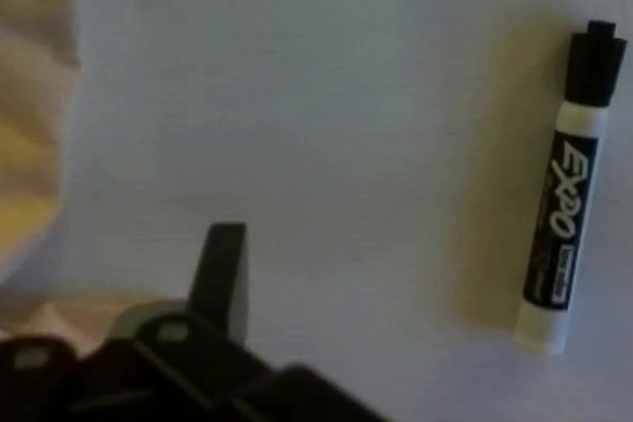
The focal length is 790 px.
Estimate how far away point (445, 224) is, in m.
0.297
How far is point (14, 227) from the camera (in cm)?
26.9
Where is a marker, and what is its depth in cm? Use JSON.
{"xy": [594, 48], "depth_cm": 27.1}
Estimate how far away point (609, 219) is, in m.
0.301
